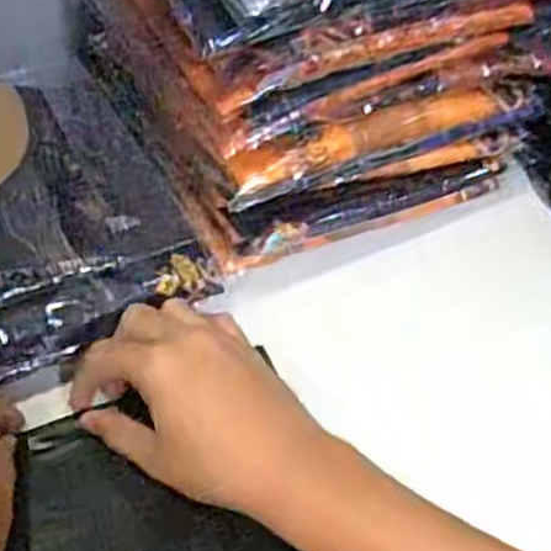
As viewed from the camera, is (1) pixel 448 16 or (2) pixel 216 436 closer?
(2) pixel 216 436

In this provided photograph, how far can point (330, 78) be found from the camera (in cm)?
47.7

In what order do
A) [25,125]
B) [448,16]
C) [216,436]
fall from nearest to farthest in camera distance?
[216,436]
[448,16]
[25,125]

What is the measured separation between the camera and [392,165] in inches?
22.11

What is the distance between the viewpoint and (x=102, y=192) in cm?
53.7

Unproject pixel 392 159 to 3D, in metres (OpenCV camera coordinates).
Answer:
(0.075, -0.075, 0.554)

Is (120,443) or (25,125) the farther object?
(25,125)

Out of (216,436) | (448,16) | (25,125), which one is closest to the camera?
(216,436)

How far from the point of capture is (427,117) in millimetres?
543

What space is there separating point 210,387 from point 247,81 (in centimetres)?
15.9

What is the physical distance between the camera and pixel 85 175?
54.2cm

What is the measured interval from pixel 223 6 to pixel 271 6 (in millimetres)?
24

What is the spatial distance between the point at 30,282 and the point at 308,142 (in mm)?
179

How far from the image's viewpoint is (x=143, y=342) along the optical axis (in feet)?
1.49

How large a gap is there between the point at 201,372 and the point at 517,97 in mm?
293

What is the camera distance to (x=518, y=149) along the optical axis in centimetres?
61.6

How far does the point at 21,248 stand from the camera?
484mm

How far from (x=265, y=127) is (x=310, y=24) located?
6.5 centimetres

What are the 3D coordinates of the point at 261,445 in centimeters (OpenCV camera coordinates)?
(-0.7, 8.3, 42.5)

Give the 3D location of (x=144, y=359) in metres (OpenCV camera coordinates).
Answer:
(-0.068, 0.044, 0.449)

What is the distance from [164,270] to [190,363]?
0.284 ft

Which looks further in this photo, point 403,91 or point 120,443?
point 403,91

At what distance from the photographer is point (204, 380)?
44.0 cm
